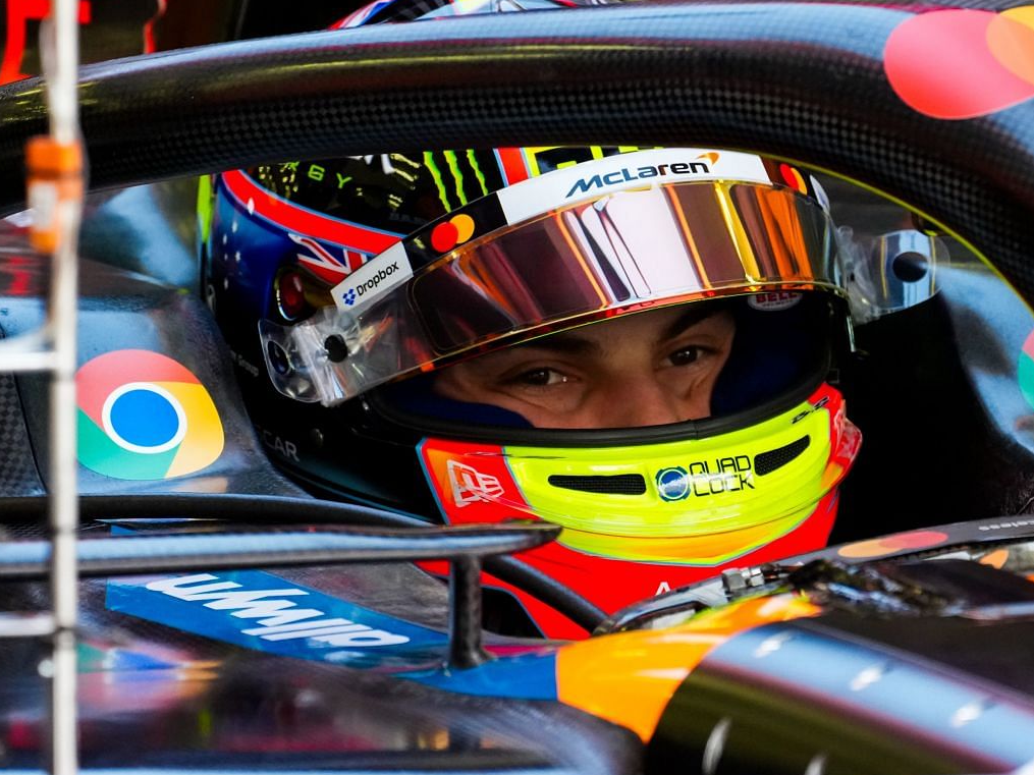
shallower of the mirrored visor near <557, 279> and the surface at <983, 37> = surface at <983, 37>
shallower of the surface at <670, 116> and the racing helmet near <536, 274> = surface at <670, 116>
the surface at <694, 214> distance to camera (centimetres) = 148
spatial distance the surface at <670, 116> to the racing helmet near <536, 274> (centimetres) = 23
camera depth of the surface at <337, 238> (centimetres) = 151
